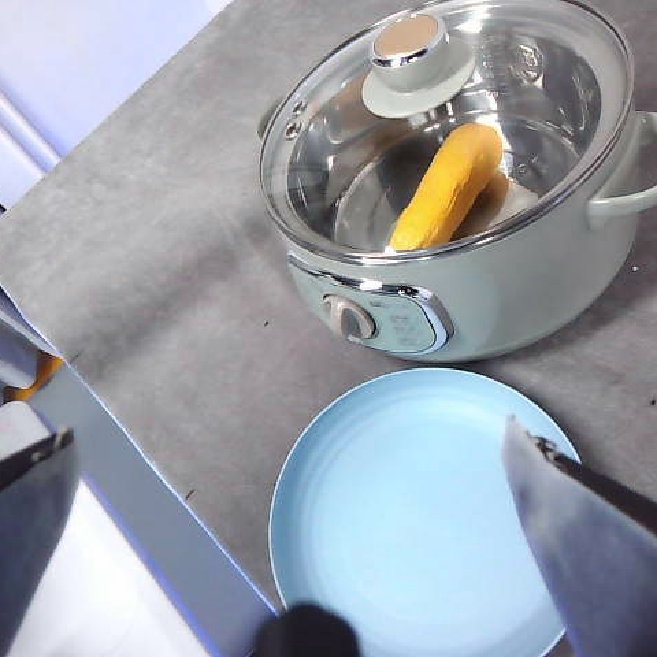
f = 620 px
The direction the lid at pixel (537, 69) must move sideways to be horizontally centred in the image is left.
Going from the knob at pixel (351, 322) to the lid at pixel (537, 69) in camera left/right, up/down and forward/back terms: 13.1 cm right, 17.5 cm up and 2.7 cm forward.
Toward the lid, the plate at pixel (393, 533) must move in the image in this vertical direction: up.
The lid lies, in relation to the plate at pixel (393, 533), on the right side of it in the image.
